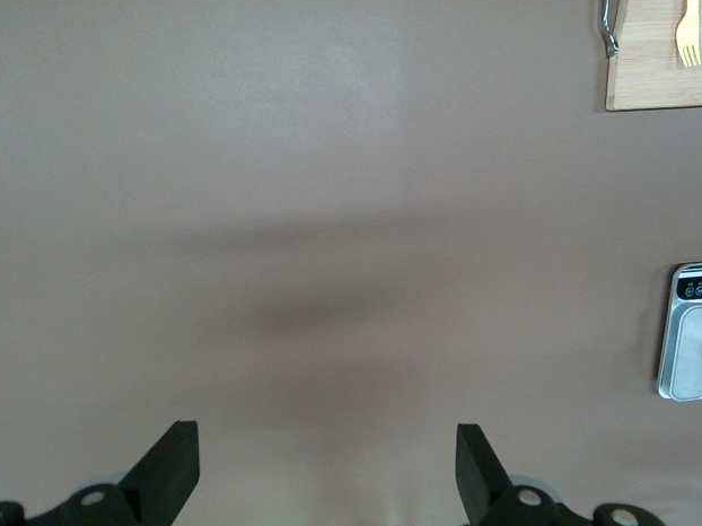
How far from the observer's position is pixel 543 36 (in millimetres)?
491

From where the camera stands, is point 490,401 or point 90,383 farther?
point 490,401

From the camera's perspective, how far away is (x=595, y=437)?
64.3 cm

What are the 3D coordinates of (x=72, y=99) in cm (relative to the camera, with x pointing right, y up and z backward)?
(-29.4, 17.3, -46.5)

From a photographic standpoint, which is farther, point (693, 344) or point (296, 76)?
point (693, 344)

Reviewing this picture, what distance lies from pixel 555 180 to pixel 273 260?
360 millimetres

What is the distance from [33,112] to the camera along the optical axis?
0.464m

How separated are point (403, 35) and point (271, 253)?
0.940 ft

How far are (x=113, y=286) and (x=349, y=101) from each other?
1.149ft

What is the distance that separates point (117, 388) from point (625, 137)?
0.707 m

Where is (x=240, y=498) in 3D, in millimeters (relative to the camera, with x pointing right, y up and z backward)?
(-156, -333, -613)

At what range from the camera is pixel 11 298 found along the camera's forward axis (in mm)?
512

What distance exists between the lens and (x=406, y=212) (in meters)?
0.529

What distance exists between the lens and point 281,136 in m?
0.494

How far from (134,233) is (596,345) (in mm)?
619

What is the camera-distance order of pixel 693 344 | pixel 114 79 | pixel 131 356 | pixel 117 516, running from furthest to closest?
pixel 693 344, pixel 131 356, pixel 114 79, pixel 117 516

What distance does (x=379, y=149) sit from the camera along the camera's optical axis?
1.663 feet

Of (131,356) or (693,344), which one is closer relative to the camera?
(131,356)

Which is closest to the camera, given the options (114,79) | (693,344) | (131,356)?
(114,79)

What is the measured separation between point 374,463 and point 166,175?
1.542 ft

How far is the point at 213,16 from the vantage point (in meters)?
0.456

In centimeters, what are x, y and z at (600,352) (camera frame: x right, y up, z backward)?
(35.2, -12.6, -60.5)

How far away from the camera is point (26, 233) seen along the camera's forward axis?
1.623ft
